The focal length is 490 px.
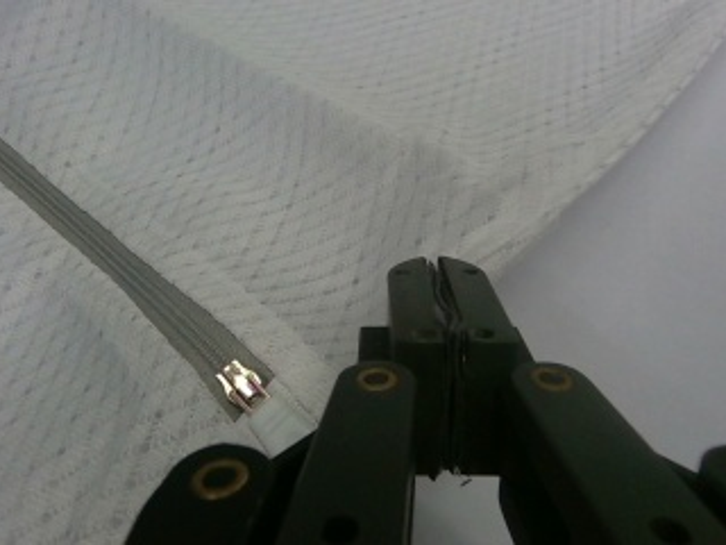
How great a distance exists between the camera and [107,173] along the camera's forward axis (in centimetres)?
17.6

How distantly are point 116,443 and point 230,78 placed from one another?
0.13 meters

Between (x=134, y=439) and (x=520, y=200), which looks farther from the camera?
(x=520, y=200)

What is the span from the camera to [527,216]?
14.0 centimetres

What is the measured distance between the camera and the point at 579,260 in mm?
143

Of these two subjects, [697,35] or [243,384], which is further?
[697,35]

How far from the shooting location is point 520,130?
0.558 feet

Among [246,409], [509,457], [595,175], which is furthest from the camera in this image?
[595,175]

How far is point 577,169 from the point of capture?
0.16 m

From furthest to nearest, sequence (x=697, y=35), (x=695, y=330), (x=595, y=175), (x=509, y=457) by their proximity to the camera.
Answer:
(x=697, y=35), (x=595, y=175), (x=695, y=330), (x=509, y=457)

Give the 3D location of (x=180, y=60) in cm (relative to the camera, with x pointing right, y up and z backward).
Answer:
(-7.0, 8.2, -19.4)

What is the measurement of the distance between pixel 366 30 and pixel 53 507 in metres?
0.20

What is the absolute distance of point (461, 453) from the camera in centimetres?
7.7

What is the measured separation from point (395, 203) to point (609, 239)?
66 mm

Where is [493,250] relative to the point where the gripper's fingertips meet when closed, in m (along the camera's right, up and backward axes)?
(0.020, 0.012, -0.018)

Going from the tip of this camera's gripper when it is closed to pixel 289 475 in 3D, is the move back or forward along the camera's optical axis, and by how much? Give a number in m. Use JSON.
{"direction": "back", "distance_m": 0.050}

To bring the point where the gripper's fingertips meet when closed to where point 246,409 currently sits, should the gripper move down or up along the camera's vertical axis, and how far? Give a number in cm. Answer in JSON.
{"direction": "down", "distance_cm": 2.4}

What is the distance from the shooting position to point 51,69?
19.6 cm

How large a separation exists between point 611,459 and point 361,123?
14.0 centimetres

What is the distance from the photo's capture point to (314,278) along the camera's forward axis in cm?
14.4

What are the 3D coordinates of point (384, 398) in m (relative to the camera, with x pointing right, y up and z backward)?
(0.003, -0.017, -0.067)

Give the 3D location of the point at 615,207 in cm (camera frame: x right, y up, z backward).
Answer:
(7.9, 2.0, -15.0)

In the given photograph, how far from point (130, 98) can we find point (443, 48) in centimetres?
12.4

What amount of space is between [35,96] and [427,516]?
0.663 ft

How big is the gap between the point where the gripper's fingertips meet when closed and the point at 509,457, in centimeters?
4.6

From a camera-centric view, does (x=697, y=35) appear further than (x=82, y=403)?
Yes

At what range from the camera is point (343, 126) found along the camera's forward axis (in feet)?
0.56
